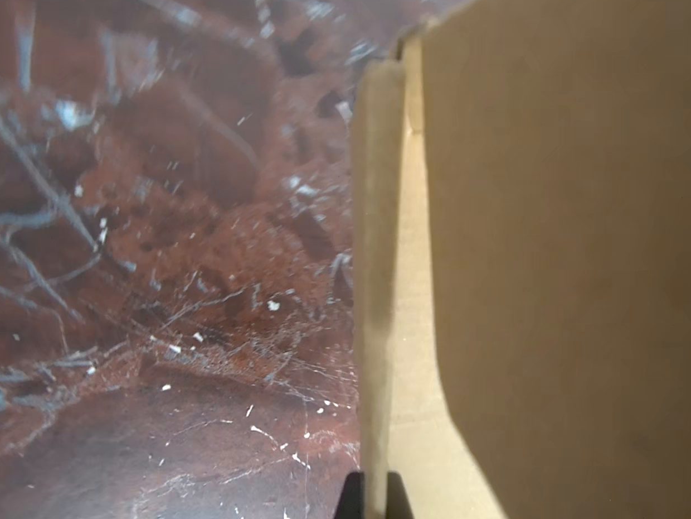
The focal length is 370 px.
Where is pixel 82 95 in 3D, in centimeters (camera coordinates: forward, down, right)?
(19.1, -7.0, -12.1)

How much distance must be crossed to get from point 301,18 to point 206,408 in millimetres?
235

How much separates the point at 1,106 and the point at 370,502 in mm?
209

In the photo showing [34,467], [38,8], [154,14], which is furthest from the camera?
[154,14]

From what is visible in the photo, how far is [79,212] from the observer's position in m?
0.18

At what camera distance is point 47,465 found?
0.530 feet

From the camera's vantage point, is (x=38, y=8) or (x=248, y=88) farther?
(x=248, y=88)

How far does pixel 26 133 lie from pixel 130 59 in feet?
0.19

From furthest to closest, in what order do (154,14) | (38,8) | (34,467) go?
(154,14) > (38,8) > (34,467)

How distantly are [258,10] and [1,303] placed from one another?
20.0cm

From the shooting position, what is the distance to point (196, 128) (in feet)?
0.71

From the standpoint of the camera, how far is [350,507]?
7.7 centimetres

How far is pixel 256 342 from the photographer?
21.3 cm

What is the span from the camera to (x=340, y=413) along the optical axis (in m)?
0.23

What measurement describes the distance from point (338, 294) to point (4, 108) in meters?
0.17

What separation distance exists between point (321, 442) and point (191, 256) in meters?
0.12

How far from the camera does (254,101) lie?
236 mm

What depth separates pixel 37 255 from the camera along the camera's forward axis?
17.3cm

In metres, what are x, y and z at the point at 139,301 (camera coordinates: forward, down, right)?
(0.188, 0.019, -0.097)

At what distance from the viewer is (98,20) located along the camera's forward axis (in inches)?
7.88

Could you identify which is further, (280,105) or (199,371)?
(280,105)

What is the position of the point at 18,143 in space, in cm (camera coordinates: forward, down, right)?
(17.6, -4.5, -13.8)
